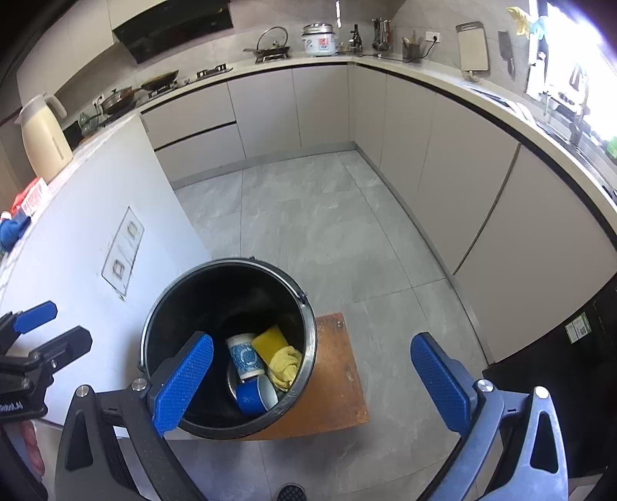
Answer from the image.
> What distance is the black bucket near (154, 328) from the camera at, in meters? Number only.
0.270
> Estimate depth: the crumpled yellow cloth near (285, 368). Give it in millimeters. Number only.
371
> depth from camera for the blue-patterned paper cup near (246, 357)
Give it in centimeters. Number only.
41.0
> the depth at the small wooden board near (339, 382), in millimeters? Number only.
418
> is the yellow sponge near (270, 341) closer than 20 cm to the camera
No
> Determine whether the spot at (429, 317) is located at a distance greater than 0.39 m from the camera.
Yes
